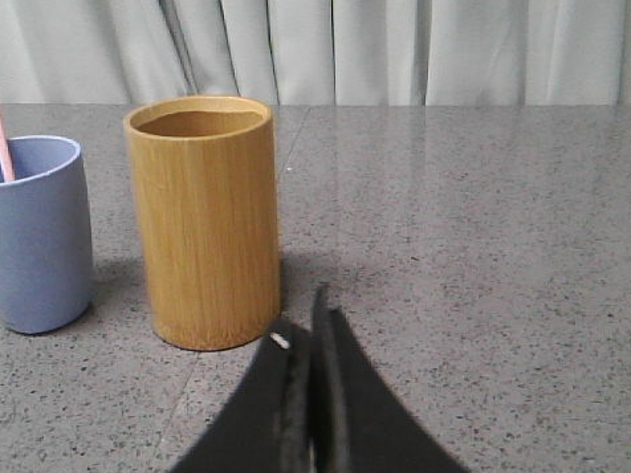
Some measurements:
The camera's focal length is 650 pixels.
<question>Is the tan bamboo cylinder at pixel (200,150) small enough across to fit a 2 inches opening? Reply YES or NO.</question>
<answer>NO</answer>
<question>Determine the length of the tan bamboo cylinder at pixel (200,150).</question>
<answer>6.0 inches</answer>
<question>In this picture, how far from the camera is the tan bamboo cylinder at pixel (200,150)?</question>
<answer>12.9 inches</answer>
